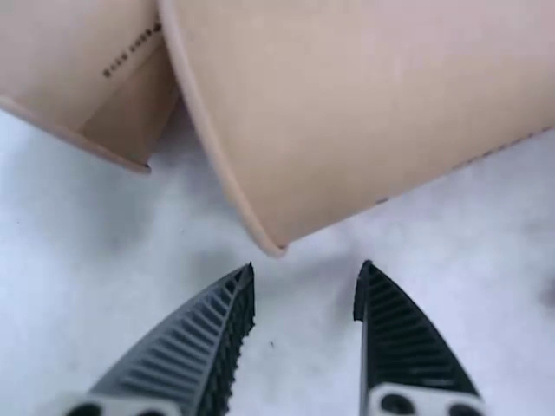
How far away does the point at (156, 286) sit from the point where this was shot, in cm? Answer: The camera is separated from the point at (156, 286) by 14.8 centimeters.
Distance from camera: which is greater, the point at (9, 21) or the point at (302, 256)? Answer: Of the two, the point at (9, 21) and the point at (302, 256), the farther is the point at (302, 256).
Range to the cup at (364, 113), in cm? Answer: Measured from the camera, the cup at (364, 113) is 7.2 centimeters away.
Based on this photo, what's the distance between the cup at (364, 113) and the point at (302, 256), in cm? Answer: The distance of the cup at (364, 113) from the point at (302, 256) is about 7.0 centimeters.
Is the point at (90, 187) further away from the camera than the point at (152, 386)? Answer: Yes
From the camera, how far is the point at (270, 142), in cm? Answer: The estimated depth of the point at (270, 142) from the camera is 7.1 centimeters.
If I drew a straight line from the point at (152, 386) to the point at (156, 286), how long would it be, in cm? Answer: A straight line from the point at (152, 386) to the point at (156, 286) would be 7.4 centimeters long.
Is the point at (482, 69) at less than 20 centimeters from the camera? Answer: Yes
